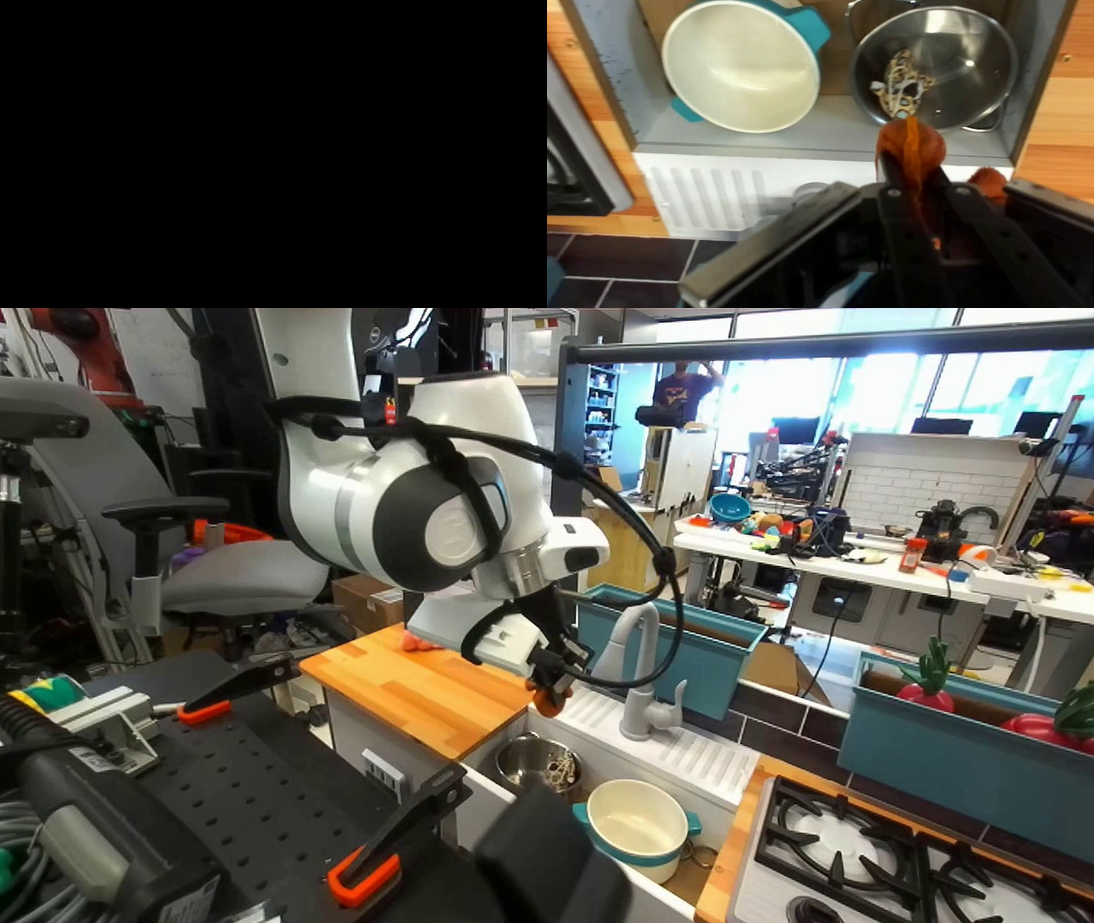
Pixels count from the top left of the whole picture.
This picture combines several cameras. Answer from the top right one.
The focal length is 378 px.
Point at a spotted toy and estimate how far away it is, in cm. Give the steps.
Pixel: (904, 84)
Edge pixels: (882, 109), (917, 70)
Span in the image = sqrt((917 - 882)^2 + (109 - 70)^2) = 52 px
Physical span ≈ 4.5 cm
Distance = focal length * physical span / span in the image = 378 * 4.5 / 52 = 32.7 cm
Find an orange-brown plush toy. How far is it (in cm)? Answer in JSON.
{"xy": [932, 142], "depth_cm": 15.6}
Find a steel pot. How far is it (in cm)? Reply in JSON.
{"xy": [968, 68], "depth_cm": 32.2}
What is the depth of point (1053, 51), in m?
0.25
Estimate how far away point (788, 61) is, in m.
0.34
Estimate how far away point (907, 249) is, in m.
0.09
